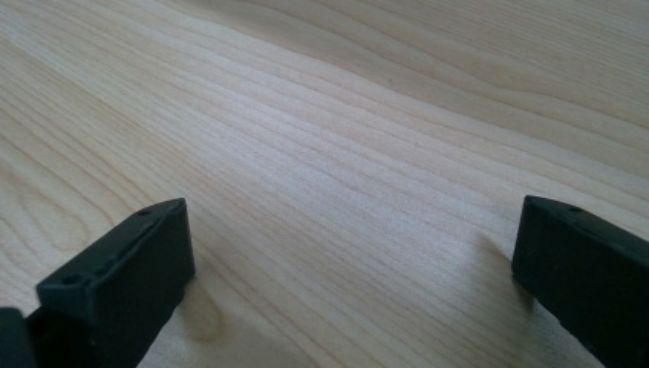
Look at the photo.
[request] Which is closer to the camera if you compare the surface at (x=531, y=144) and the surface at (x=325, y=290)?
[reply] The surface at (x=325, y=290).
[request] Estimate the distance that separates the surface at (x=391, y=169) and the surface at (x=384, y=200). Give it in centimeters.
[reply] Approximately 1.2 cm.
[request] From where this photo was taken, how far away is the surface at (x=421, y=40)? Give it in centimeters.
[reply] Approximately 14.0 cm.
[request] How far does the camera sit from the surface at (x=482, y=172)? Give it in centimeters.
[reply] Approximately 11.3 cm.
[request] Depth estimate for the surface at (x=421, y=52), please. Give it in centimeters.
[reply] Approximately 13.7 cm.
